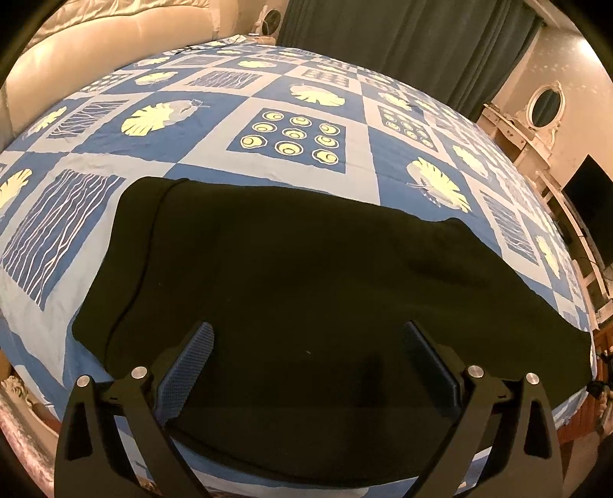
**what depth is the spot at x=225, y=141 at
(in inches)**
10.2 in.

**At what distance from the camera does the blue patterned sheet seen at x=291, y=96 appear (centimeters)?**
Somewhere near 40.5 cm.

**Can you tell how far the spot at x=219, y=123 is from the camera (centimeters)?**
About 28.3 cm.

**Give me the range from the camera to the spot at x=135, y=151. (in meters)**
The camera is 0.217 m from the spot at x=135, y=151.

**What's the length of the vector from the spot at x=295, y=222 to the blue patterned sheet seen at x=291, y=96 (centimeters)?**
Best guess: 39.1 cm.

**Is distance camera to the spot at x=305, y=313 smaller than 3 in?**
no

